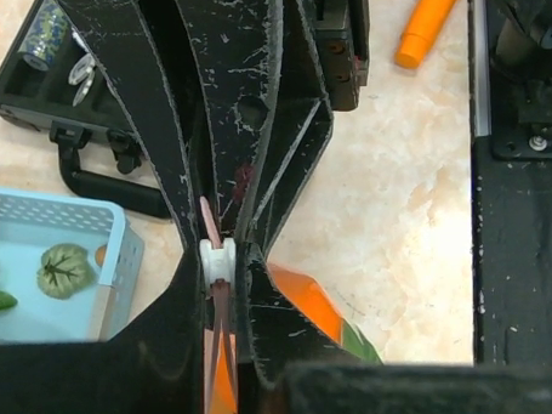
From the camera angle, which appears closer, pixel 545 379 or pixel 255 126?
pixel 545 379

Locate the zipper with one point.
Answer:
(217, 305)

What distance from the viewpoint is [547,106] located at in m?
0.461

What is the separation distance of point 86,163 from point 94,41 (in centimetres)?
42.5

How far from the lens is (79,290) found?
0.474 meters

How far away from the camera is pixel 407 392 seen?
0.033 metres

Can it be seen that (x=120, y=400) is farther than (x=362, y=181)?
No

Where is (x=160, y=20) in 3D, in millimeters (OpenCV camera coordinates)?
(-25, -41, 111)

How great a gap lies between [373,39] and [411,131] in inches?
4.23

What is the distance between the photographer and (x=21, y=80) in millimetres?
511

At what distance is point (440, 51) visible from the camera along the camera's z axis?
511 millimetres

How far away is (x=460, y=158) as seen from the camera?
18.72 inches

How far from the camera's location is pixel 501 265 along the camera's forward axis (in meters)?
0.440

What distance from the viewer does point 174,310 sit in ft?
0.310

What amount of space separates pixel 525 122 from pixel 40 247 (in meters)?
0.453

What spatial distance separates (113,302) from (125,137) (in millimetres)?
150

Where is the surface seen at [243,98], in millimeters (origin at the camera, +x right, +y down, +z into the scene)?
(-8, -25, 120)

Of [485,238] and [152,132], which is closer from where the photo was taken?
[152,132]
